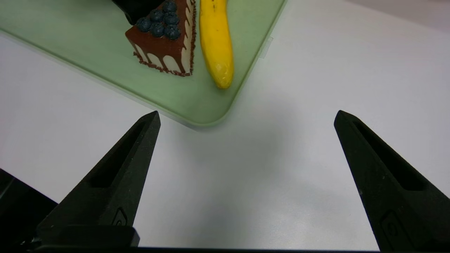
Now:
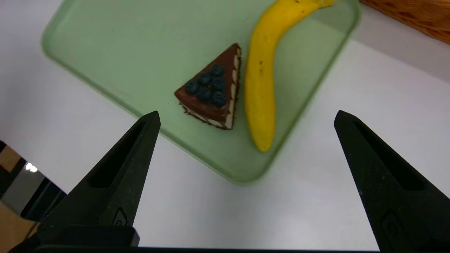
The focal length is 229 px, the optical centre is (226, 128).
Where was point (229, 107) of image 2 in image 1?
[184, 41]
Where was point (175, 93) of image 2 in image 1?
[126, 34]
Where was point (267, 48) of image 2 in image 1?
out of view
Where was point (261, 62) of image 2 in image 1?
[213, 0]
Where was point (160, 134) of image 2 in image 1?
[115, 89]
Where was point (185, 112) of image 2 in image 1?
[140, 62]
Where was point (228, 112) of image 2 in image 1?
[183, 46]
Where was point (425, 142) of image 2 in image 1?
[377, 67]
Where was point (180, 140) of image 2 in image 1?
[136, 92]
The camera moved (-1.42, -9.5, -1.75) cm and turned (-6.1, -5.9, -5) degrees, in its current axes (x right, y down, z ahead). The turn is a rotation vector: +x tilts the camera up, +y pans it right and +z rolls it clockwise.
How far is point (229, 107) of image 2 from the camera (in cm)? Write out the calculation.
Match in image 1: (184, 41)
Lens distortion: small
Without the rotation = (184, 41) rotated by (6.1, 5.9, 5) degrees = (216, 11)
Disparity in y = 11 - 107 = -96 px
Pixels from centre = 11 - 128 = -117 px
Depth = (focal length · move down - pixels from centre · move ahead) / disparity = (229 · (-9.5) - (-117) · (-1.75)) / (-96) = (-2175.5 - 204.75) / (-96) = -2380.25 / (-96) = 24.8 cm
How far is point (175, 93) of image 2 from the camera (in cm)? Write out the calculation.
Match in image 1: (126, 34)
Lens distortion: small
Without the rotation = (126, 34) rotated by (6.1, 5.9, 5) degrees = (158, 1)
Disparity in y = 1 - 93 = -92 px
Pixels from centre = 1 - 128 = -127 px
Depth = (focal length · move down - pixels from centre · move ahead) / disparity = (229 · (-9.5) - (-127) · (-1.75)) / (-92) = (-2175.5 - 222.25) / (-92) = -2397.75 / (-92) = 26.1 cm
